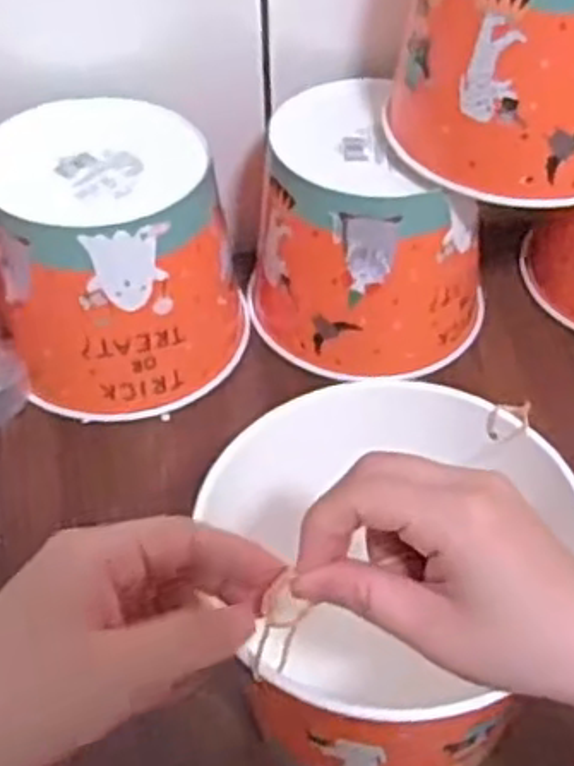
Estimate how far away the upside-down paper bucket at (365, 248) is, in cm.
64.9
